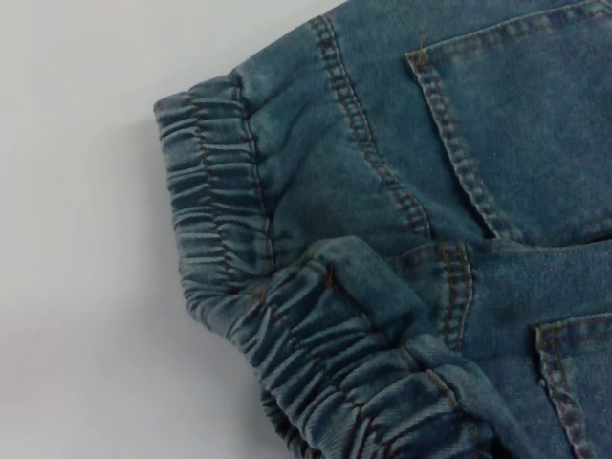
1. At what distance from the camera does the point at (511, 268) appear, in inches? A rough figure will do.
The camera is 10 inches from the point at (511, 268).
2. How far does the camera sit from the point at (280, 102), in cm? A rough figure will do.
Looks like 27 centimeters.
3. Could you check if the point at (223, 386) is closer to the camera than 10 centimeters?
No
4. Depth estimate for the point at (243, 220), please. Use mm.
It's 261 millimeters away.
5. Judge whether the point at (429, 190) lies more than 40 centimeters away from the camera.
No
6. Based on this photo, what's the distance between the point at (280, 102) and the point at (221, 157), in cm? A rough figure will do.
approx 4 centimeters
